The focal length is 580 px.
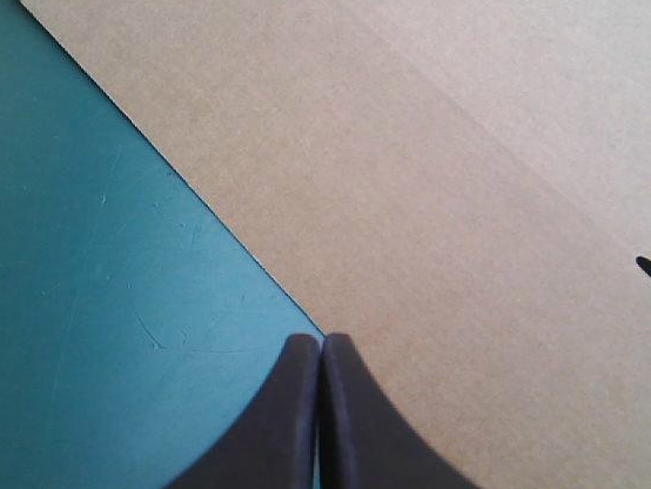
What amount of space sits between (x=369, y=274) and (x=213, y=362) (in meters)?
0.070

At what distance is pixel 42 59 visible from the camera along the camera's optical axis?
0.844ft

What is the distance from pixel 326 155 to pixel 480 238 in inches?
2.84

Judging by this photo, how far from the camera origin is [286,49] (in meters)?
0.263

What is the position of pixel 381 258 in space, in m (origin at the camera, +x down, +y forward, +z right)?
(0.005, 0.233, 0.022)

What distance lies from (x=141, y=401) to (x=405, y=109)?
161 millimetres

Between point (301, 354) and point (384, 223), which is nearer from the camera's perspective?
point (301, 354)

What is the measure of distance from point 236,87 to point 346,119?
0.051 metres

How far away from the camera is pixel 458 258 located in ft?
0.767

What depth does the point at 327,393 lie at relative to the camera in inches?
3.78

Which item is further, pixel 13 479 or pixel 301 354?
pixel 13 479

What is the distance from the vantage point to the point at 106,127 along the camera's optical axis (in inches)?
9.77

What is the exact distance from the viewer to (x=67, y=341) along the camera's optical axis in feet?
0.715

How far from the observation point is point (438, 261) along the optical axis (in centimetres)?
23.3

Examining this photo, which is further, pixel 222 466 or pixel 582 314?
pixel 582 314

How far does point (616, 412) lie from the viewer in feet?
0.708

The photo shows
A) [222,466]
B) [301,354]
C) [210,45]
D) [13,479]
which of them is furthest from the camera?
[210,45]

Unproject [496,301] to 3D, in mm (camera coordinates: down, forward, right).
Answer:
(22, 229, 66)

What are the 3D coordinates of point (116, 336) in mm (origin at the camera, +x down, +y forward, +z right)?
(35, 220, -79)

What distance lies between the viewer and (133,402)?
0.213 m

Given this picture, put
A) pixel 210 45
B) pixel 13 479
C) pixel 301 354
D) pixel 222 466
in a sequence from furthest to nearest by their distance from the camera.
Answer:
pixel 210 45 → pixel 13 479 → pixel 301 354 → pixel 222 466

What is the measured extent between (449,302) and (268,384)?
0.144 m

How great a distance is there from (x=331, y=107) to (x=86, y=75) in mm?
111
